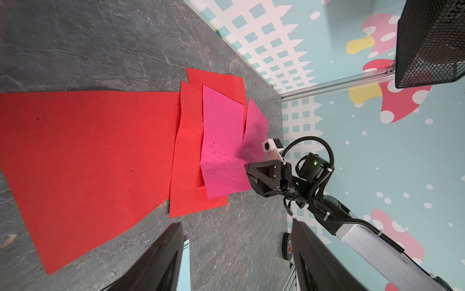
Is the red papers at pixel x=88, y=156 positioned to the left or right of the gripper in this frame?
left

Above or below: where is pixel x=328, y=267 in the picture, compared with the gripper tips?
In the picture, pixel x=328, y=267 is below the gripper tips.

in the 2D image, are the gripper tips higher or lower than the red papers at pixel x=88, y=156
The gripper tips are lower in the 2D image.

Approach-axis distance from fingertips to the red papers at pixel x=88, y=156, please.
Estimated 3.3 inches.

